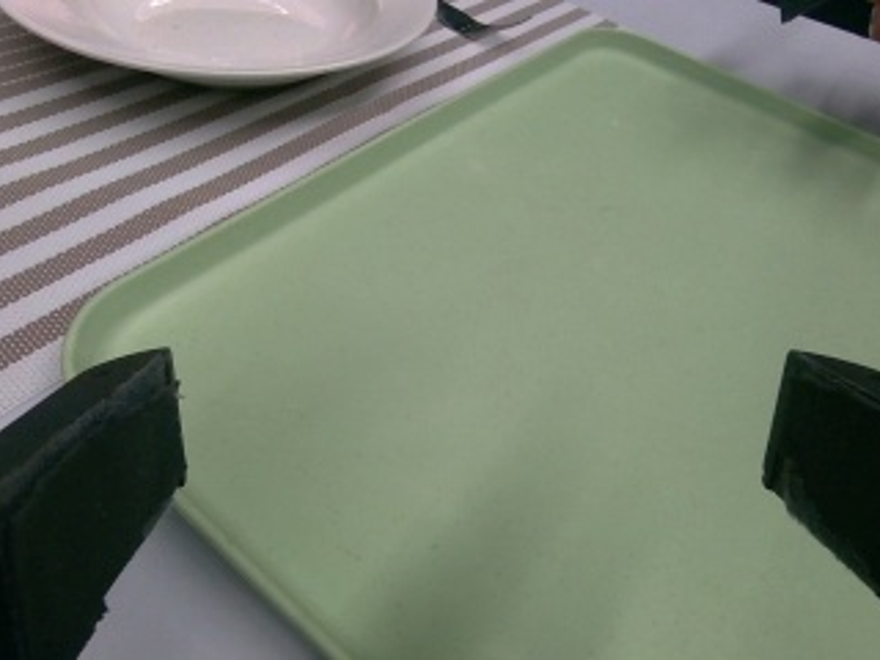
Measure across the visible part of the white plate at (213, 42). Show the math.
Actual span ≈ 14.7 cm
Edge pixels: (53, 42), (408, 42)
Apparent span = 408 - 53 = 355 px
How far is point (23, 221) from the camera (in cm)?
21.8
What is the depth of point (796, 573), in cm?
17.0
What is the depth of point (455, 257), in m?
0.235
